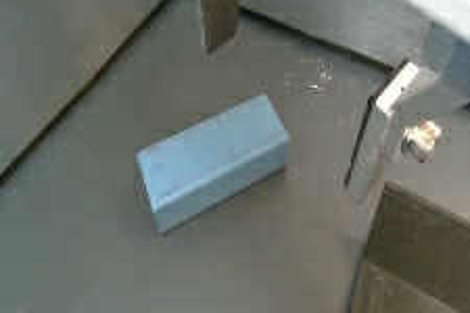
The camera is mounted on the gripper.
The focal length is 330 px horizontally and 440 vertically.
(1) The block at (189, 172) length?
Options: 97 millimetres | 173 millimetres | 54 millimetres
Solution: 97 millimetres
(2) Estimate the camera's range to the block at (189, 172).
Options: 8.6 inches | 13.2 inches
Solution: 8.6 inches
